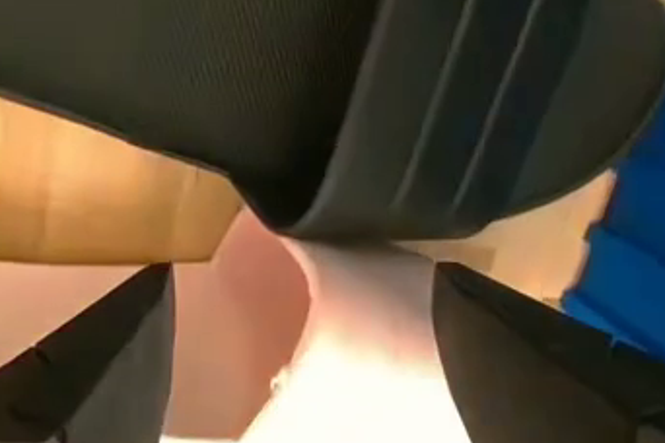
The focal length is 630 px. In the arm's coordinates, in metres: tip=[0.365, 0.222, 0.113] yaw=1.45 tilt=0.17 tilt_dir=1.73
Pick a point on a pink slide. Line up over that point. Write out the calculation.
Pink slide: pixel (310, 342)
Where the gripper would land: (249, 156)
Error right in the picture ~ 0.005 m
Error up in the picture ~ -0.028 m
Picture right, in the arm's axes = (cos(yaw), sin(yaw)) = (cos(1.45), sin(1.45)) = (0.121, 0.993)
Picture up, in the arm's axes = (-sin(yaw), cos(yaw)) = (-0.993, 0.121)
Move = error right * picture right + error up * picture up = 0.005 * (0.121, 0.993) + (-0.028) * (-0.993, 0.121) = (0.028, 0.002) m
Goal = tip + move = (0.365, 0.222) + (0.028, 0.002) = (0.393, 0.224) m
Length of the move = sqrt(0.028**2 + 0.002**2) = 0.028 m
Lined up to begin with (within 0.02 m)? 0.028 >= 0.02, so no
